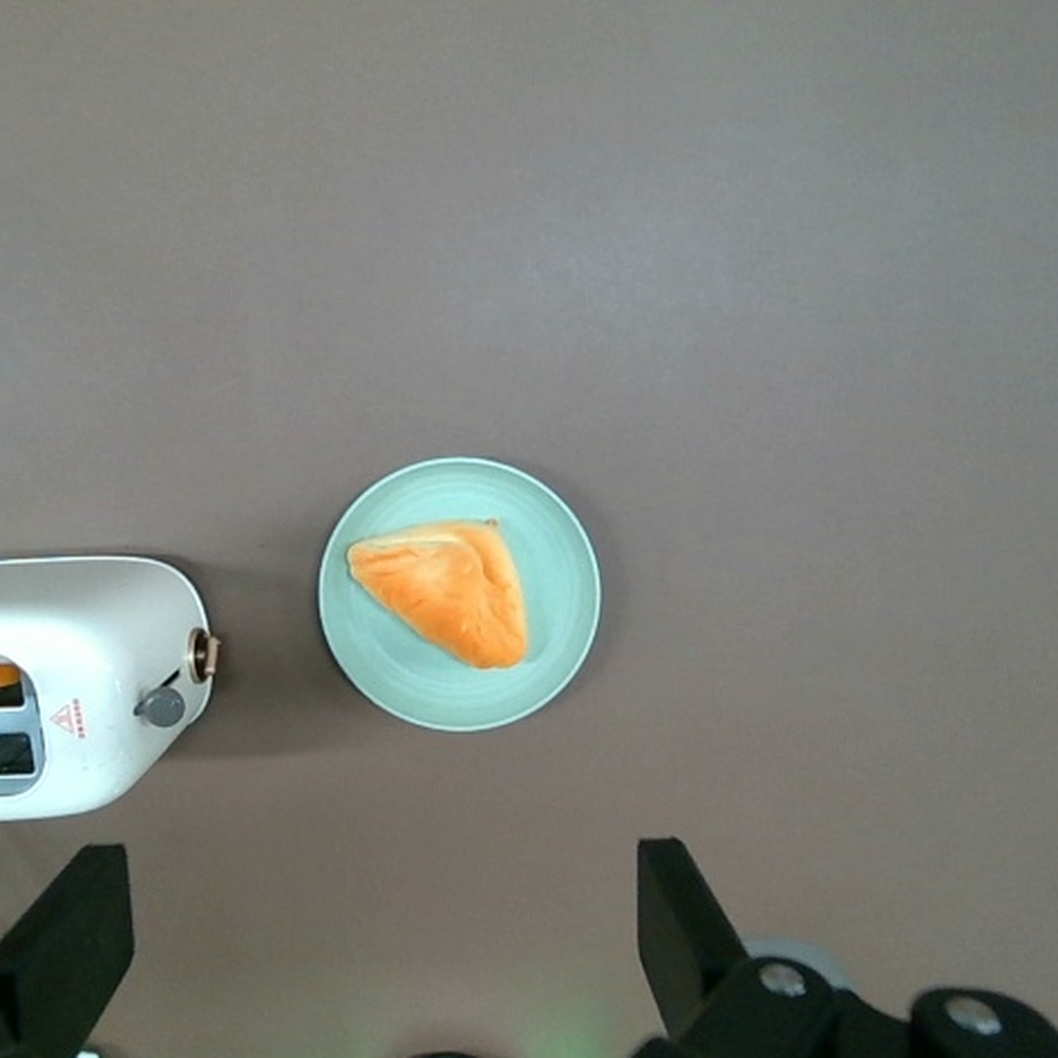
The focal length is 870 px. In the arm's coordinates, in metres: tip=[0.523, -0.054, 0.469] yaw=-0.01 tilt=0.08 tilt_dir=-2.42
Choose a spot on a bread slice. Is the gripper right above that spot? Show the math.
Bread slice: at (444, 575)
Going straight down, the gripper lands at: (471, 495)
Gap right in the image: about -0.019 m
Gap up in the image: about -0.049 m
Image right, in the arm's axes = (cos(yaw), sin(yaw)) = (cos(-0.01), sin(-0.01)) = (1.000, -0.010)
Image up, in the arm's axes = (-sin(yaw), cos(yaw)) = (0.010, 1.000)
Move = gap right * image right + gap up * image up = -0.019 * (1.000, -0.010) + (-0.049) * (0.010, 1.000) = (-0.019, -0.049) m
Target = tip + move = (0.523, -0.054) + (-0.019, -0.049) = (0.504, -0.103) m
Distance to move = sqrt((-0.019)^2 + (-0.049)^2) = 0.053 m
Lined up (within 0.02 m)? 0.053 >= 0.02, so no
